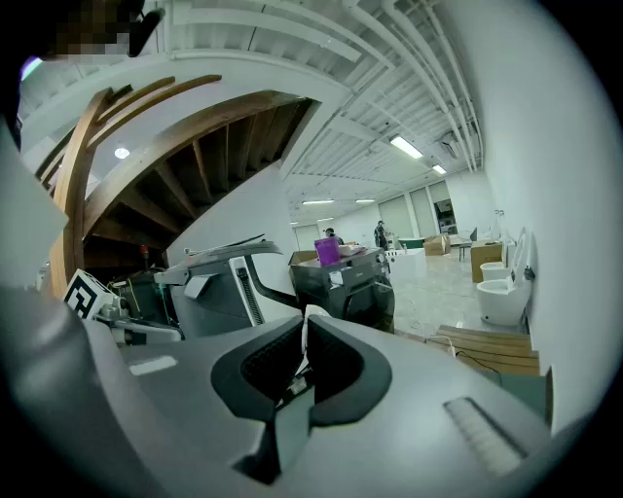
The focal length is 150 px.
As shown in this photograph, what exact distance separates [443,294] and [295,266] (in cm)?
252.8

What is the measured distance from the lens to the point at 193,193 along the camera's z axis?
4.059ft

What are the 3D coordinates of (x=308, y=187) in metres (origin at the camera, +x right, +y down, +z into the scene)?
(-0.047, -1.611, 3.887)

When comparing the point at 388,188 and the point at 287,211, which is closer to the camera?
the point at 287,211

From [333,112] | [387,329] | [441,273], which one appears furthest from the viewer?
[441,273]

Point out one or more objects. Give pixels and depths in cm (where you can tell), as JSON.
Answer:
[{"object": "washing machine", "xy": [346, 283], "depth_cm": 68.8}, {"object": "purple tub", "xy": [326, 252], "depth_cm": 93.5}, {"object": "scoop", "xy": [314, 314]}]

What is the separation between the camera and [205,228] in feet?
5.360

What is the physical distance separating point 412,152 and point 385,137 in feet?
1.877

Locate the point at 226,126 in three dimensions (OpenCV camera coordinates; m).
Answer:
(-0.591, -0.843, 0.789)

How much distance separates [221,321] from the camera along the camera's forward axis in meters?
0.553

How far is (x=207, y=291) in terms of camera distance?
54.3cm

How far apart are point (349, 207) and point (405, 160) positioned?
2745 millimetres

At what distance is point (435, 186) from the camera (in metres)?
4.220

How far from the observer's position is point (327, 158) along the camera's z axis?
2669 mm

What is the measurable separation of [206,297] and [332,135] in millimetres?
2582

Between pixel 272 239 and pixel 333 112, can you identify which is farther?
pixel 272 239

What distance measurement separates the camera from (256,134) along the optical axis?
128.1 cm

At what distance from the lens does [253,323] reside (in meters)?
0.637
